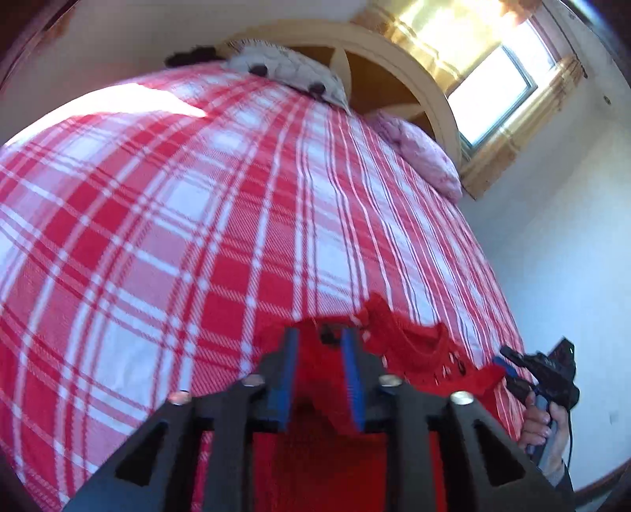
how much further back is the pink pillow at pixel (418, 154) compared to pixel (458, 282)
[cm] A rough figure will do. Just the number.
Answer:
47
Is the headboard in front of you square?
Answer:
No, the headboard has a rounded, arched top.
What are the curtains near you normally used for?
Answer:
They are used to block light and give privacy at a window.
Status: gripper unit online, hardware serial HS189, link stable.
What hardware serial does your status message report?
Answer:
HS189
Seen from the camera, which is farther off, the bed at pixel (342, 197) or the spot at pixel (410, 355)?
Answer:
bed
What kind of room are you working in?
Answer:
I'm in what looks like a bedroom.
what is distance of the patterned pillow at pixel (292, 75) to the camera
[cm] A rough figure will do. Just the number.
Answer:
74
What distance separates the bed at pixel (342, 197) from the spot at pixel (410, 355) in cm? A rough figure will do. Just the number.
Answer:
26
